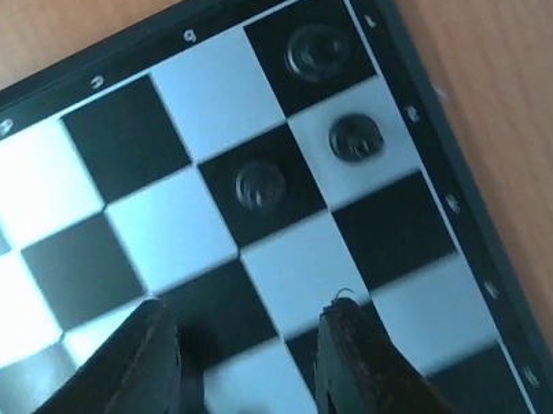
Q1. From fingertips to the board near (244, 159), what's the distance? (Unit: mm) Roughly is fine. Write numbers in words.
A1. Seventy-six millimetres.

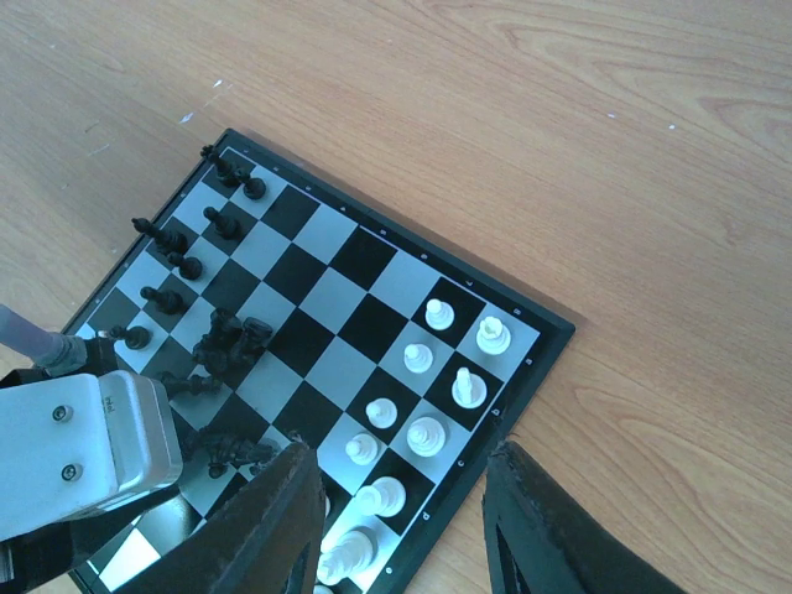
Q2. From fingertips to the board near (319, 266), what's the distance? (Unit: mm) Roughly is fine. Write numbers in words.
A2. Two hundred nineteen millimetres.

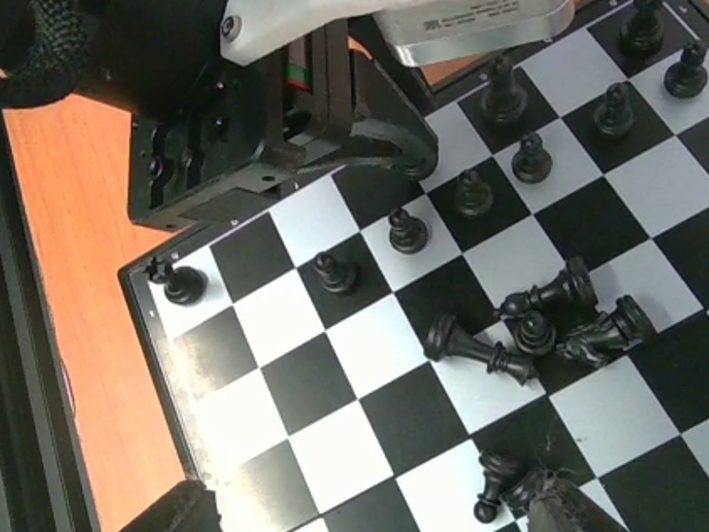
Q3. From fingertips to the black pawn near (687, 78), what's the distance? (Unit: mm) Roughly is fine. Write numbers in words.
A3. Two hundred twenty-nine millimetres.

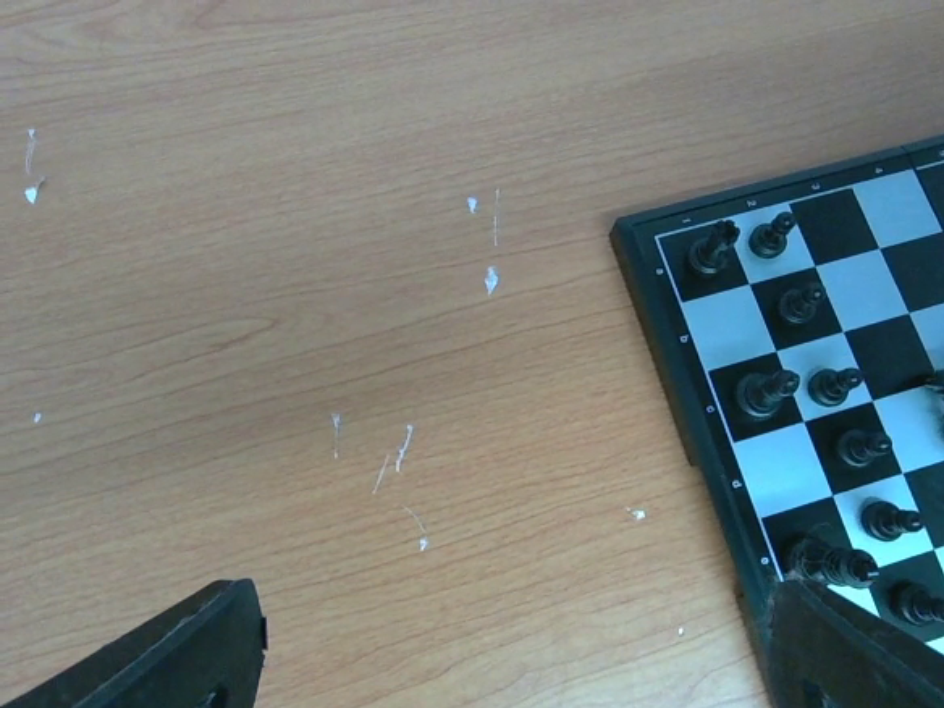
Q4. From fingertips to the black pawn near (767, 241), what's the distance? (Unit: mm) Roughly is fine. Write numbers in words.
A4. Two hundred thirty millimetres.

